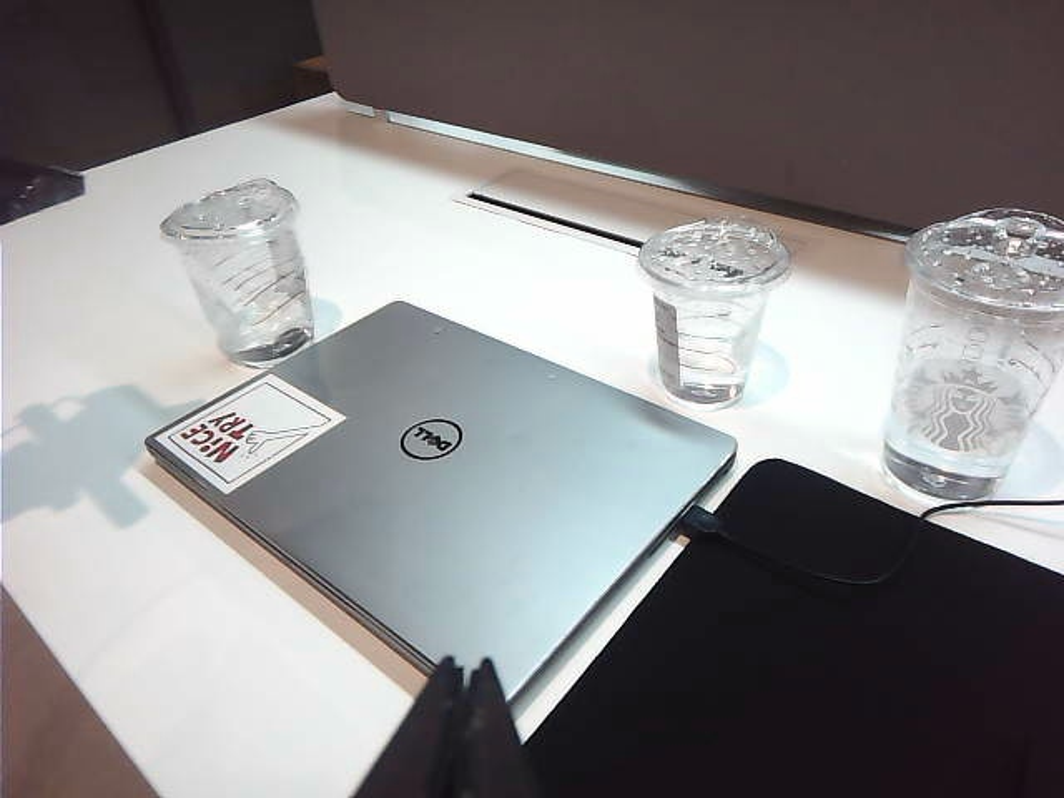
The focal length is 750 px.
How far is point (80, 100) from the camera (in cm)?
177.1
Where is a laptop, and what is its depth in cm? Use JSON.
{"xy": [459, 486], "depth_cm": 45.2}
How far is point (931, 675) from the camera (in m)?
0.351
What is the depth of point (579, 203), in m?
0.838
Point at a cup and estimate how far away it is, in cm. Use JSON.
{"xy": [981, 358], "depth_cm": 37.8}
